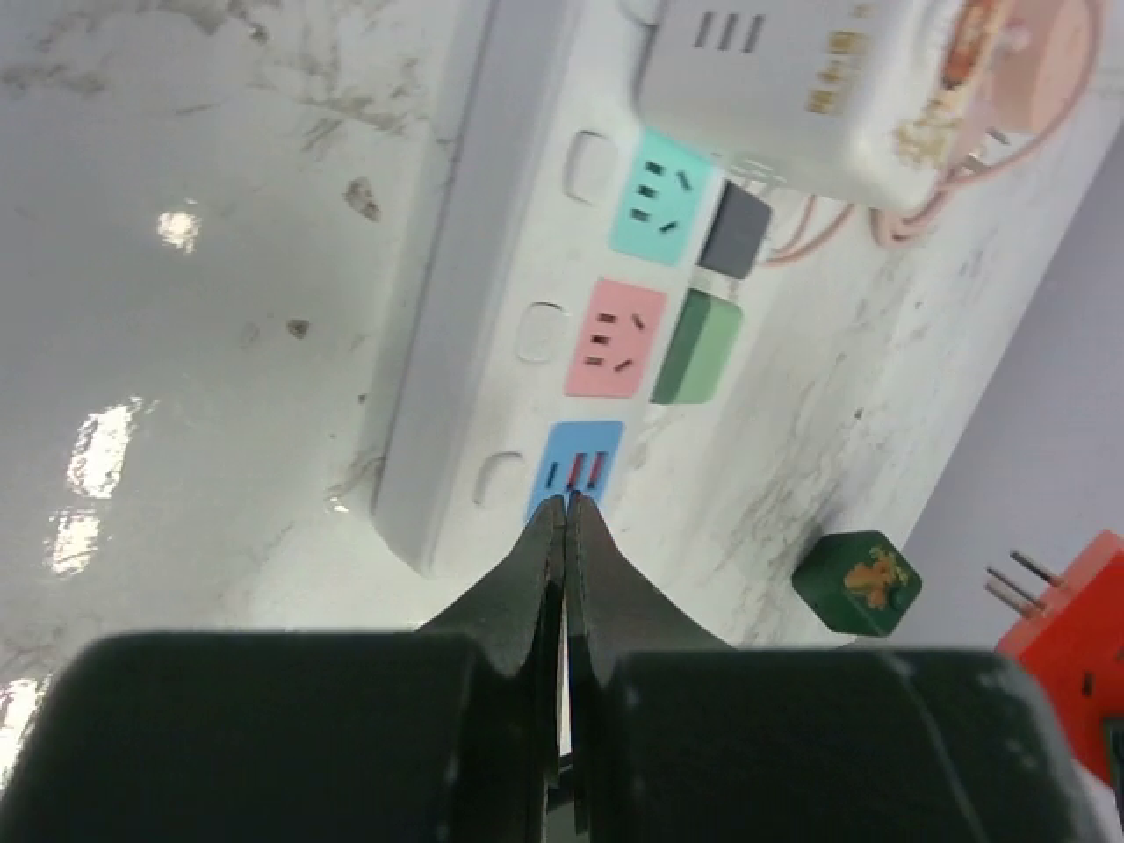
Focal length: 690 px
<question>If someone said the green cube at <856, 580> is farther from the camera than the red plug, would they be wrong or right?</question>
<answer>right</answer>
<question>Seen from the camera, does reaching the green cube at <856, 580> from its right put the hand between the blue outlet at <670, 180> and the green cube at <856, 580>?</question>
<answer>no</answer>
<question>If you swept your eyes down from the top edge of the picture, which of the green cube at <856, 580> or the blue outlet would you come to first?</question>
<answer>the blue outlet</answer>
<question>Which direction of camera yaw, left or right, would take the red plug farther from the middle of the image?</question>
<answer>left</answer>
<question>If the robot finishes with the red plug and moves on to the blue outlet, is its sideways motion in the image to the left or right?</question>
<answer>left</answer>
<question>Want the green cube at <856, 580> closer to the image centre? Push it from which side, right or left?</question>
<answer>right</answer>
